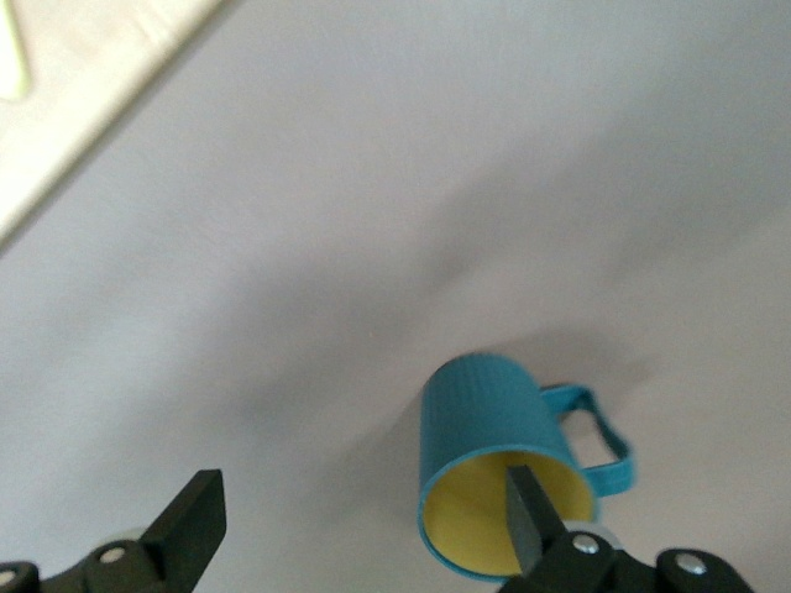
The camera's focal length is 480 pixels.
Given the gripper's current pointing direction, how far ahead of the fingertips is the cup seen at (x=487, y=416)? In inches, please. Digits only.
2.5
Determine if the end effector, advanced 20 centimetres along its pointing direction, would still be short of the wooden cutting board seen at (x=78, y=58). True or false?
false
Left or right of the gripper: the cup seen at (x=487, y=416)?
right
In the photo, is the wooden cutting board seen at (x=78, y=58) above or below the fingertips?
above
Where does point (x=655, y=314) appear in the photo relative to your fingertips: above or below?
above
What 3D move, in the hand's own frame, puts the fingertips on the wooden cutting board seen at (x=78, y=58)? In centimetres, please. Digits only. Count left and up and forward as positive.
[14.1, 16.6, 8.3]
